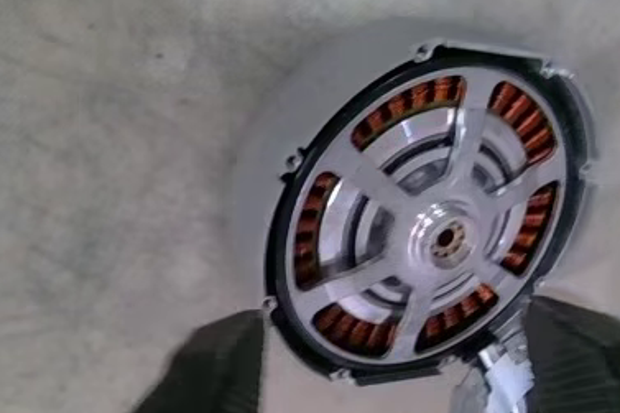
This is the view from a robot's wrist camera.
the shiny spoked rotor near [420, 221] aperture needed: 79mm
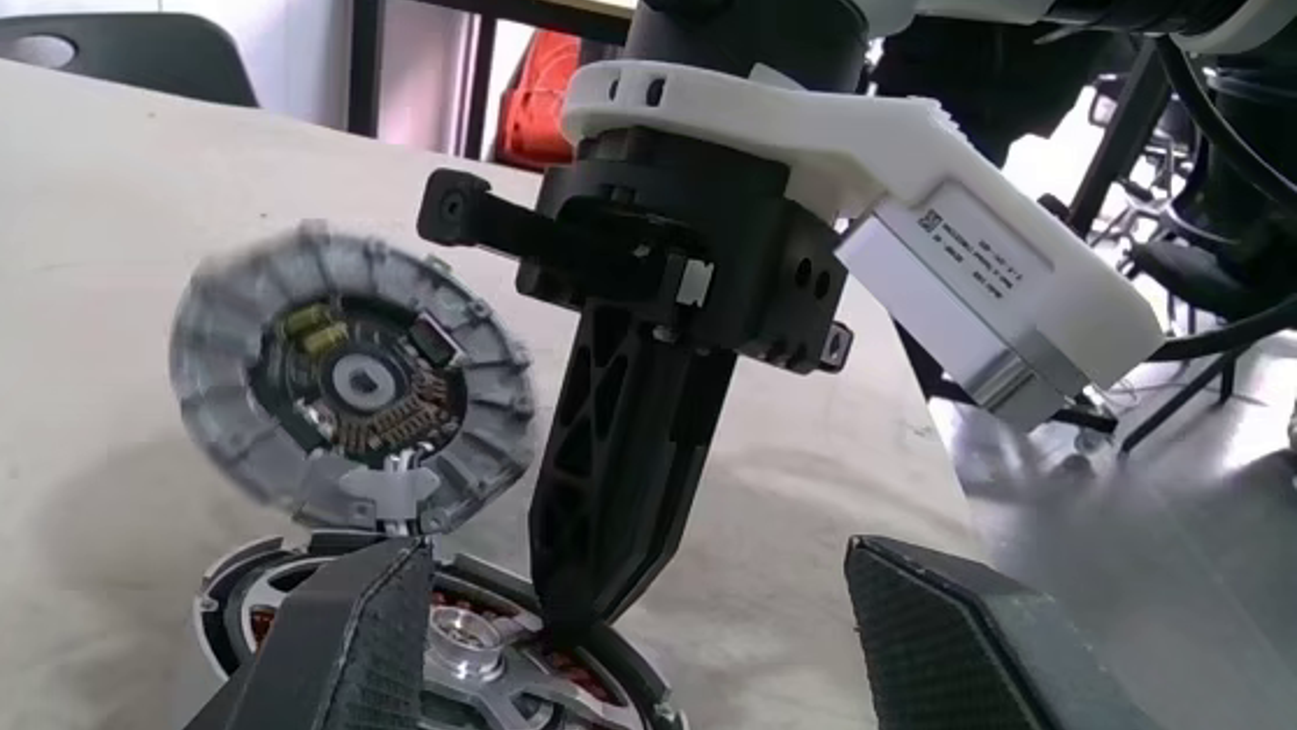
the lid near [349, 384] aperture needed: 79mm
